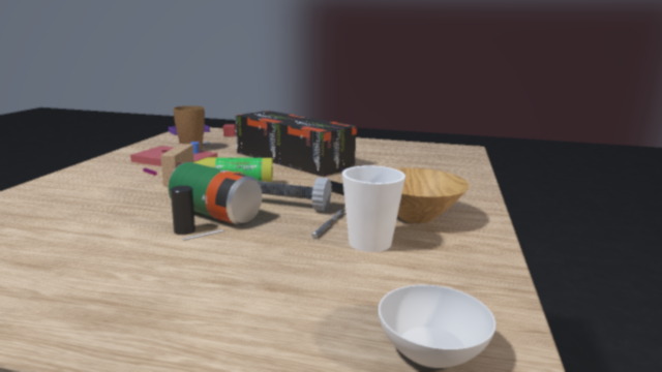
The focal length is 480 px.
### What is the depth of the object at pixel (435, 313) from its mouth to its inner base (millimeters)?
about 31 mm

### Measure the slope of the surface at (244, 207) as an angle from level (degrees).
about 90°

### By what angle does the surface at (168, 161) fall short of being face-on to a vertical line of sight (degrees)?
about 89°

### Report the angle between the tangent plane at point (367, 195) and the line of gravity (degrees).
about 7°

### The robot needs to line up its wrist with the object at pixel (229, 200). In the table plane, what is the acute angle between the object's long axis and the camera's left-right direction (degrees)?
about 34°

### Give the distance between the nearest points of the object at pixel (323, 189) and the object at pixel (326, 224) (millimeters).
about 20 mm

